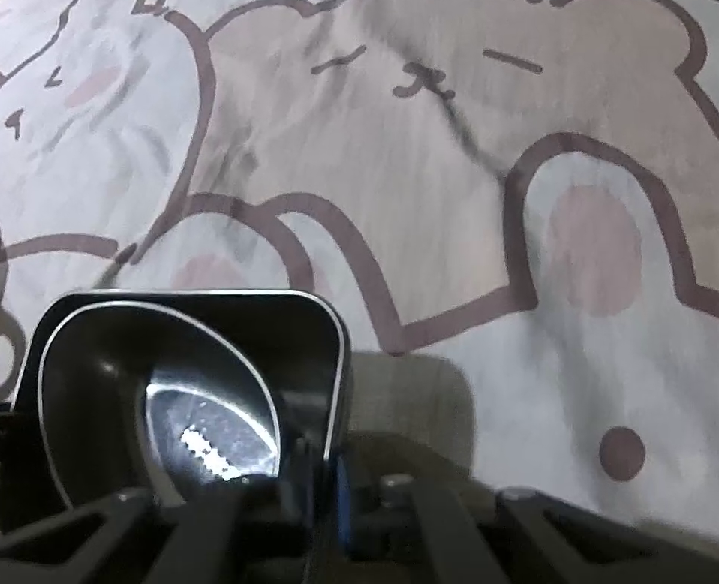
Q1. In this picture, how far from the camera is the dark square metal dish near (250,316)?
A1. That's 17.7 cm.

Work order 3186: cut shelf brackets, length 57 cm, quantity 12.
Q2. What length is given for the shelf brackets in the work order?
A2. 57 cm

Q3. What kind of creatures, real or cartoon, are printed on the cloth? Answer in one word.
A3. Bears

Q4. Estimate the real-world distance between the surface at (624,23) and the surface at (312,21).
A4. About 19.8 cm.

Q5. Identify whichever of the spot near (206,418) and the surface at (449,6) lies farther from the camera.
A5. The surface at (449,6) is the farther one.

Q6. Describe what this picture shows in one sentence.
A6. A dark, shiny metal container with a rounded-corner rim sits on a pale cloth printed with cartoon animals, with blurry dark gripper parts along the bottom edge.

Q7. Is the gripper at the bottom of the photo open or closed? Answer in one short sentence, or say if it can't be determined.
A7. It can't be determined for sure, because the dark parts at the bottom edge are too blurry.

